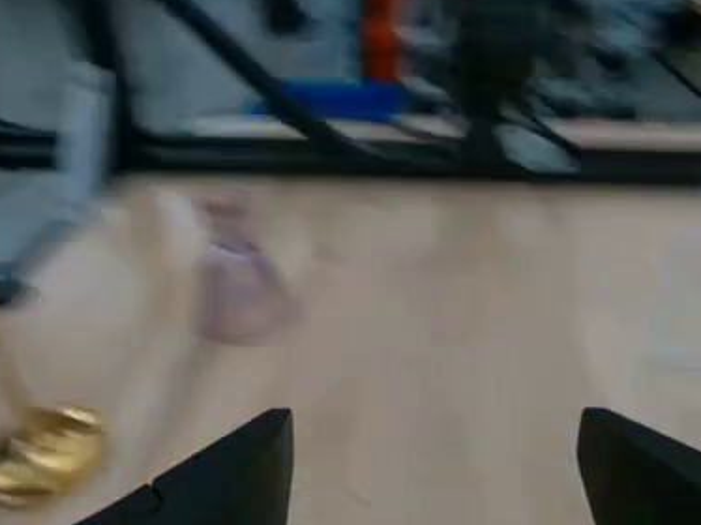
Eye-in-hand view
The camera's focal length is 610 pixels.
distance from fingertips to the gold cup (centimetres): 27.9
